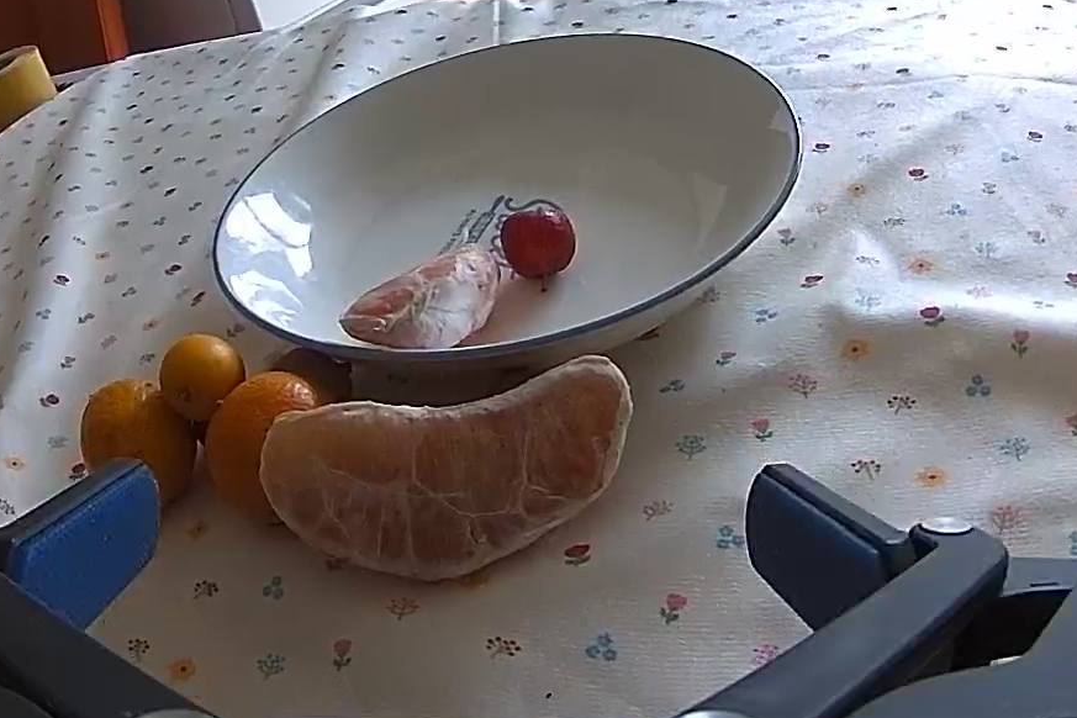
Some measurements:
The real-world length of the peeled segment at (423, 492) comes to approximately 9 cm.
The true width of the peeled segment at (423, 492) is 4 cm.
The actual distance between the peeled segment at (423, 492) and the white bowl at (664, 148) is close to 18 cm.
The flowered cloth and the small red fruit at (540, 242) differ in depth, and the closer of them is the flowered cloth.
